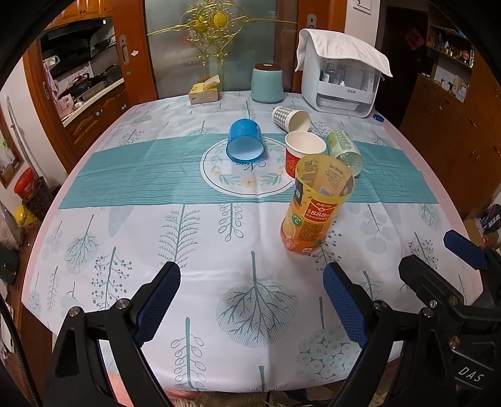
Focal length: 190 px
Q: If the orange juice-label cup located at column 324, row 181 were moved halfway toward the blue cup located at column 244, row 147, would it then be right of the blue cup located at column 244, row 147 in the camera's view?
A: Yes.
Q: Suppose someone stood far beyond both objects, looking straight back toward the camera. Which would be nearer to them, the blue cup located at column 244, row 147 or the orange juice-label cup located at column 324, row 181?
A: The blue cup.
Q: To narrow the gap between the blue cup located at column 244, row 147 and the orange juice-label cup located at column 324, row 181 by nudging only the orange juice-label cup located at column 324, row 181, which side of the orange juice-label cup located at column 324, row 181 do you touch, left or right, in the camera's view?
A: Right.
